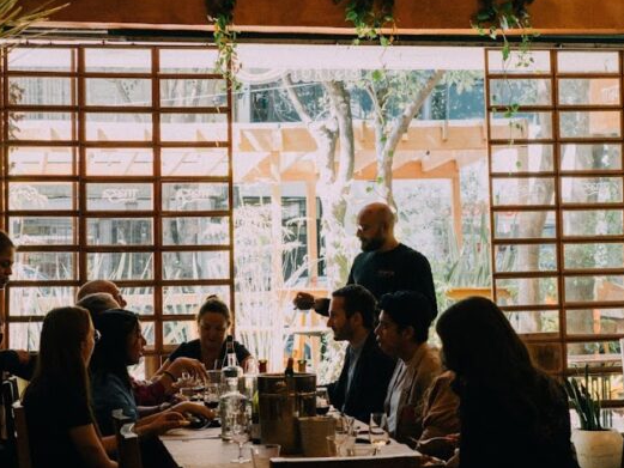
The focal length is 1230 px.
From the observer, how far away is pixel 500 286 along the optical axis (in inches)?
321

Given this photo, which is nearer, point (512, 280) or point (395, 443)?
point (395, 443)

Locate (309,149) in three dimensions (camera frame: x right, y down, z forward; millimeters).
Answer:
(-24, -845, 12179)

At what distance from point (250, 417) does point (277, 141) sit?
7.44 m

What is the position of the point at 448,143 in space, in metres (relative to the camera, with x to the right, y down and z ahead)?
(1.32, -0.88, 11.94)

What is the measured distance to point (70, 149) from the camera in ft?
25.0

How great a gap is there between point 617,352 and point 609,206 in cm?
98

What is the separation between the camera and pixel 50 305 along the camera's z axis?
24.8 feet

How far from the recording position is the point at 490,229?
26.6ft

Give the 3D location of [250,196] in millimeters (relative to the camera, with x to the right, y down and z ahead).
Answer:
(-713, -434, 14314)

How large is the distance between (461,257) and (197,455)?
34.6ft

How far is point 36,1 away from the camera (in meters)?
6.92

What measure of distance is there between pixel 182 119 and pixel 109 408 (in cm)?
328

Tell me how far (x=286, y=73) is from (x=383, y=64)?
5881mm

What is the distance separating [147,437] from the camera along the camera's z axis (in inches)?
181

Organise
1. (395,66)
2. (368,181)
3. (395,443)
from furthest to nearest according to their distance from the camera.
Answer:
(368,181)
(395,66)
(395,443)

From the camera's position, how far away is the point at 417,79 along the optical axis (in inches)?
555

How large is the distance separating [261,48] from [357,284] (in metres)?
2.06

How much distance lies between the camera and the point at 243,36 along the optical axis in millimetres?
7494

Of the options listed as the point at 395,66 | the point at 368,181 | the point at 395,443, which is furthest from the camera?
the point at 368,181

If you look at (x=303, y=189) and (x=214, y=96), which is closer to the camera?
(x=214, y=96)

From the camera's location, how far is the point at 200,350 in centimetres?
638

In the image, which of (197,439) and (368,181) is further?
(368,181)
